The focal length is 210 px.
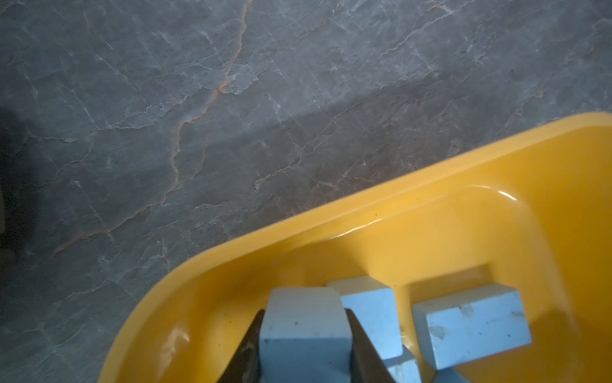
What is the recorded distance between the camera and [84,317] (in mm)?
123

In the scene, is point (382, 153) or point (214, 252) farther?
point (382, 153)

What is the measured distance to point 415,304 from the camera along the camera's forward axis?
132 millimetres

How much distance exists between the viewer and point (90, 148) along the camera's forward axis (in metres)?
0.134

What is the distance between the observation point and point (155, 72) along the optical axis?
0.470ft

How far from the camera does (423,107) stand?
15.6 centimetres

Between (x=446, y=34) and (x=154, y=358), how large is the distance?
0.254 meters

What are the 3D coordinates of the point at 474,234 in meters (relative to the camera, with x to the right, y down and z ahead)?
(0.114, 0.026, 0.143)

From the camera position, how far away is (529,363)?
0.136 meters

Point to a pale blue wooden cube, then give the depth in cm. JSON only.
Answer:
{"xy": [304, 331], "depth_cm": 7.1}

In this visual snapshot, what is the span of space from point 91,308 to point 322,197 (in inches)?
5.86

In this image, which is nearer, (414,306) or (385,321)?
(385,321)

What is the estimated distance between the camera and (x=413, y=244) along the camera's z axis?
0.452 feet

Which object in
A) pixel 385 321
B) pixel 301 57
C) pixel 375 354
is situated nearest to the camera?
pixel 375 354

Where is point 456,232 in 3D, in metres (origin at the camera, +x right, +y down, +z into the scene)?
(0.101, 0.024, 0.142)

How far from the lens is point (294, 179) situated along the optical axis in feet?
0.464

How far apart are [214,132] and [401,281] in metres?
0.150

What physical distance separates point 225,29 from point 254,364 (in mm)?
184
